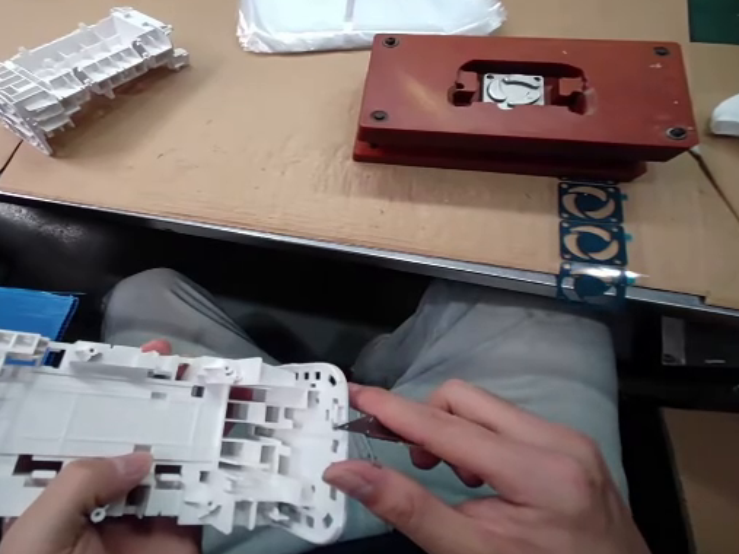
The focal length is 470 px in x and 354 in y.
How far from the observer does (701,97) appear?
1.356 feet

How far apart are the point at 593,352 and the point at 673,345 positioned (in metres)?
0.733

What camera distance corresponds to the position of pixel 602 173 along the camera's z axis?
0.378 metres

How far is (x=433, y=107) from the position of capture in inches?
12.69

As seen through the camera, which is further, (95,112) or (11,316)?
(95,112)

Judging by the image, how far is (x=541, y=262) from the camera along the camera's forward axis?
373mm

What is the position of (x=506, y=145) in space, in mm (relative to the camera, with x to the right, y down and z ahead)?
(91, -120, 336)

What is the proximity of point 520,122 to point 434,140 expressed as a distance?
55mm

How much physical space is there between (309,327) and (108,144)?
76.2cm

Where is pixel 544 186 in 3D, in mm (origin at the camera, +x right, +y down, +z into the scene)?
(128, -94, 388)

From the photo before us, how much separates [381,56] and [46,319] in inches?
13.53

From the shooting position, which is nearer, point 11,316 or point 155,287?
point 11,316

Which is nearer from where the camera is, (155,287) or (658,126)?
(658,126)

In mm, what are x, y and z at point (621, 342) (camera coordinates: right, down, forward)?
(485, 161, 1127)

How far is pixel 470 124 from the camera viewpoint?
1.066 feet

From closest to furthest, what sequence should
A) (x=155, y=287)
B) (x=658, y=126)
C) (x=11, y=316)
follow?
(x=11, y=316) → (x=658, y=126) → (x=155, y=287)

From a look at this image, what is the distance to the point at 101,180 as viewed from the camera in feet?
1.119

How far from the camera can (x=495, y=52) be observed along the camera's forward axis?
1.121ft

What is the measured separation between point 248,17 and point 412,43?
16.9 cm

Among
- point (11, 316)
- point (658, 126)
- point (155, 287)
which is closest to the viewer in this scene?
point (11, 316)

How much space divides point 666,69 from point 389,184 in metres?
0.206

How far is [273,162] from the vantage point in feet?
1.196

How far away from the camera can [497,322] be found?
487mm
